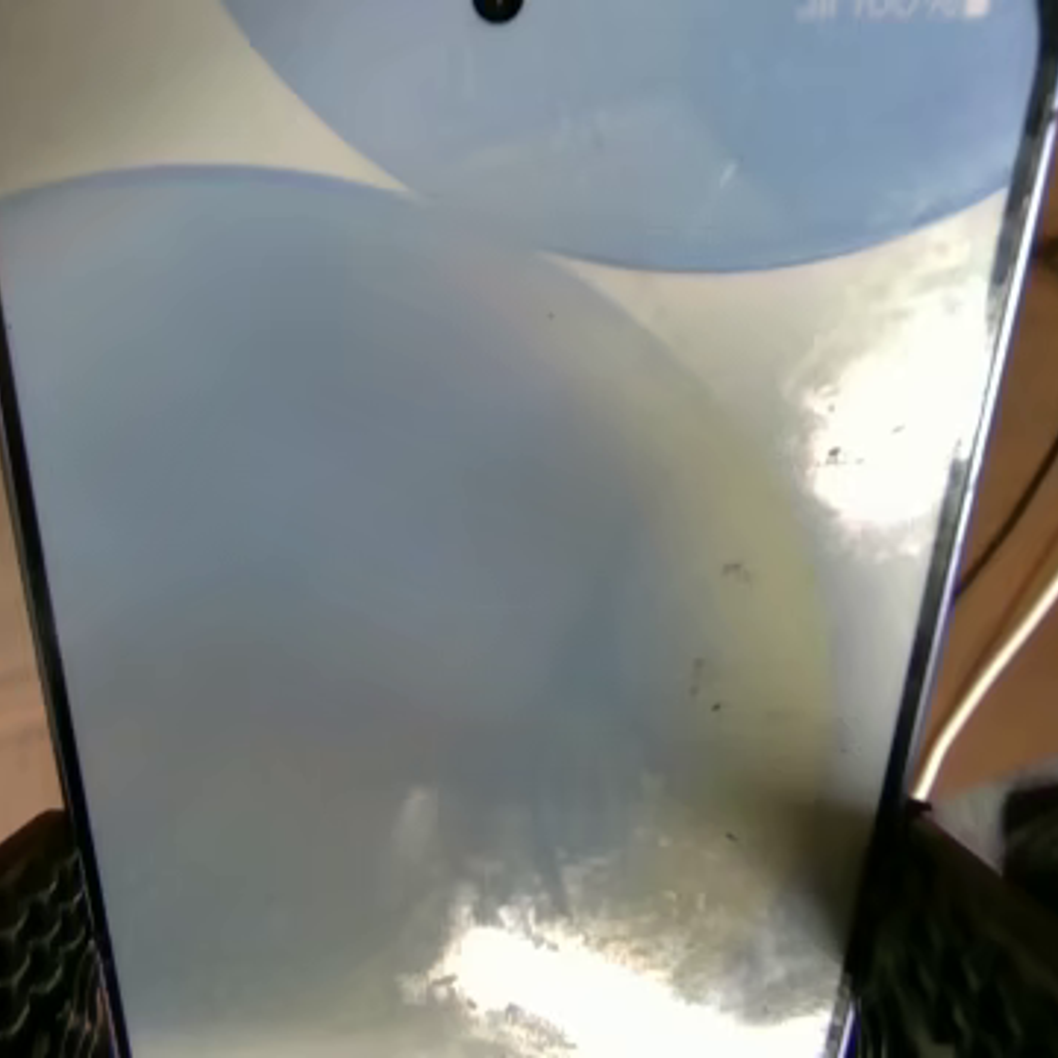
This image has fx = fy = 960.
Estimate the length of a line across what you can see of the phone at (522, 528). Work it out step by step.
Real size: about 7.8 cm
Edges: (19, 528), (956, 528)
Size in pixels = 956 - 19 = 937 px
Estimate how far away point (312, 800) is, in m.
0.088
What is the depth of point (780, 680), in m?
0.082
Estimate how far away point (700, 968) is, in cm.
9.4
